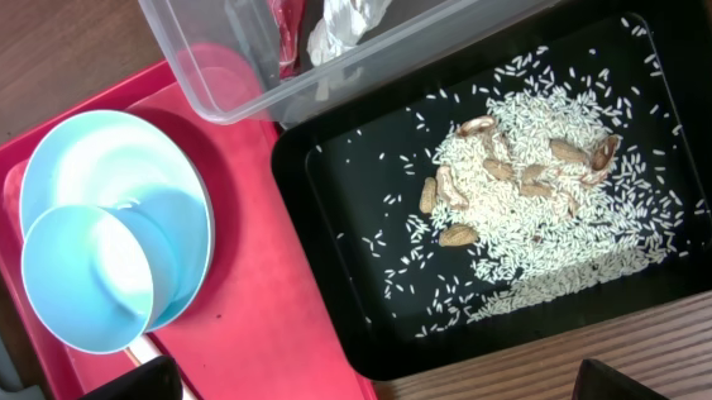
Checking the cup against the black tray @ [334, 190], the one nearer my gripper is the black tray.
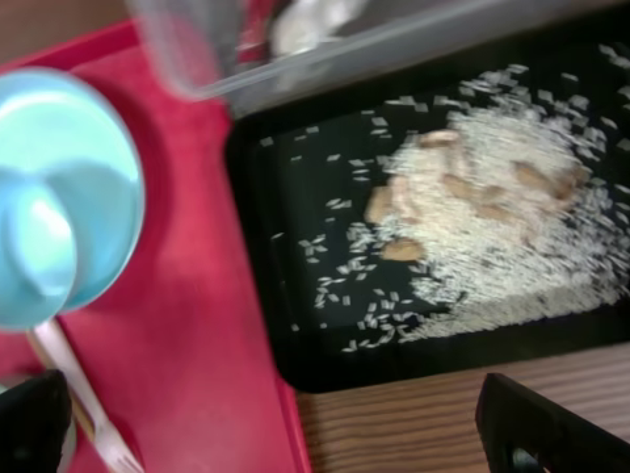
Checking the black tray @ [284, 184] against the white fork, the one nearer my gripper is the black tray.
